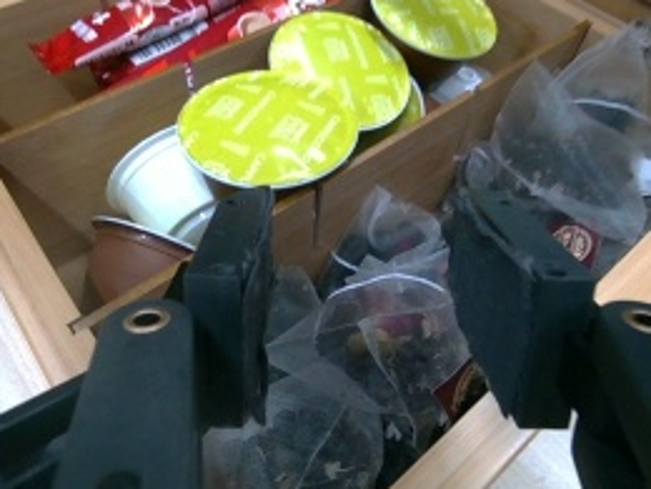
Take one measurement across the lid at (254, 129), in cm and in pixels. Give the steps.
Real size ~ 5.2 cm
Edge pixels: (179, 129), (356, 129)
Apparent size = 356 - 179 = 177 px
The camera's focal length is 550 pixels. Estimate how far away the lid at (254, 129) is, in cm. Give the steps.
Depth = focal length * real size / apparent size = 550 * 5.2 / 177 = 16.2 cm
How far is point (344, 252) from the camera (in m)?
0.181
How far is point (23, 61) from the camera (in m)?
0.216
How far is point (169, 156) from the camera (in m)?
0.180
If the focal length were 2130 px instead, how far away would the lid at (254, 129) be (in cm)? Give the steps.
Depth = focal length * real size / apparent size = 2130 * 5.2 / 177 = 62.6 cm
